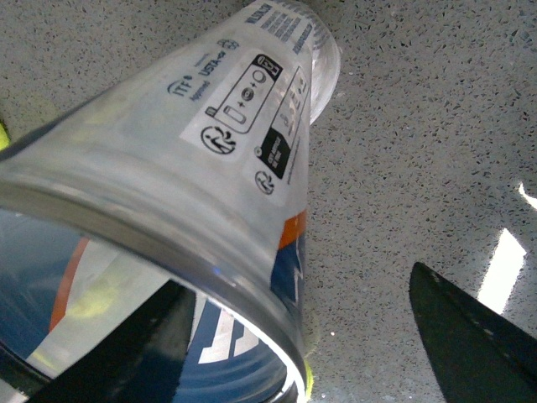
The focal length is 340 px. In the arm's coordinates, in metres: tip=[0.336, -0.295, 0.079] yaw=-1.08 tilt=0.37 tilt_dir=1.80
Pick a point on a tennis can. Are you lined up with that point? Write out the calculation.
Tennis can: at (210, 159)
Where the gripper would land: (357, 150)
Offset right in the picture ~ -0.016 m
Offset up in the picture ~ 0.039 m, after correcting for the viewing angle (in raw pixels, the point is below the landing spot)
Picture right, in the arm's axes = (cos(yaw), sin(yaw)) = (cos(-1.08), sin(-1.08)) = (0.471, -0.882)
Picture up, in the arm's axes = (-sin(yaw), cos(yaw)) = (0.882, 0.471)
Move = offset right * picture right + offset up * picture up = -0.016 * (0.471, -0.882) + 0.039 * (0.882, 0.471) = (0.027, 0.032) m
Goal = tip + move = (0.336, -0.295) + (0.027, 0.032) = (0.363, -0.263) m
Length of the move = sqrt(0.027**2 + 0.032**2) = 0.042 m
Lined up (within 0.02 m)? 0.042 >= 0.02, so no
